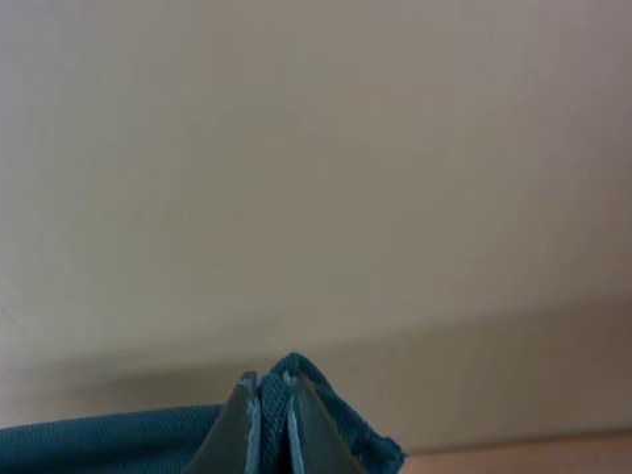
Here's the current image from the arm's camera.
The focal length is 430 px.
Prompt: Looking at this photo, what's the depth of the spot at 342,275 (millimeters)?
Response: The spot at 342,275 appears at a camera distance of 363 millimeters.

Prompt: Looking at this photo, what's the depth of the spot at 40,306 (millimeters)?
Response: The spot at 40,306 appears at a camera distance of 386 millimeters.

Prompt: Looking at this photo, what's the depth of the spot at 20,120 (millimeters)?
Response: The spot at 20,120 appears at a camera distance of 274 millimeters.

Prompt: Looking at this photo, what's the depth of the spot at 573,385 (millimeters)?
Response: The spot at 573,385 appears at a camera distance of 453 millimeters.

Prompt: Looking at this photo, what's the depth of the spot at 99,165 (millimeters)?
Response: The spot at 99,165 appears at a camera distance of 296 millimeters.

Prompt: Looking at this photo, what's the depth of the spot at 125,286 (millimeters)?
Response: The spot at 125,286 appears at a camera distance of 370 millimeters.

